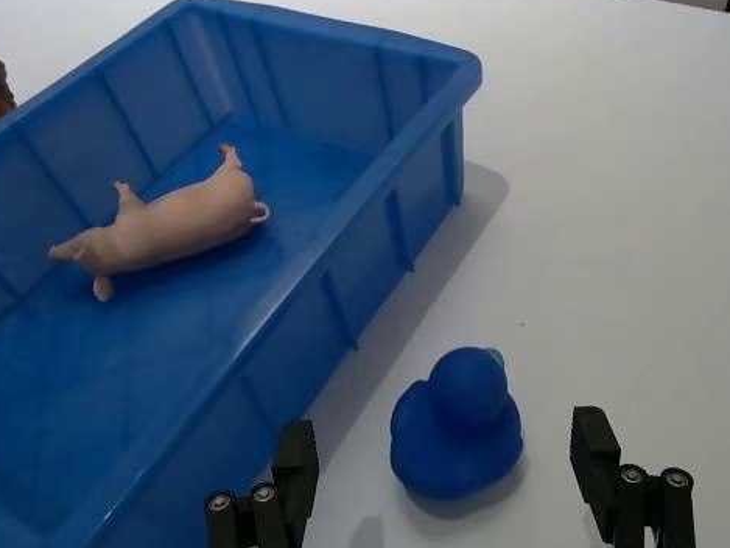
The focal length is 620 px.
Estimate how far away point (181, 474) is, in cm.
18.0
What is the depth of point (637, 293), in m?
0.268
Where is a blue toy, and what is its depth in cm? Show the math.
Pixel: (456, 421)
Edge pixels: (391, 444), (516, 405)
Span in the image = √((516 − 391)² + (444 − 405)²) = 131 px
Actual span ≈ 4.4 cm
Distance = focal length × actual span ÷ span in the image = 620 × 4.4 ÷ 131 = 20.8 cm
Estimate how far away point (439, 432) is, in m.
0.204
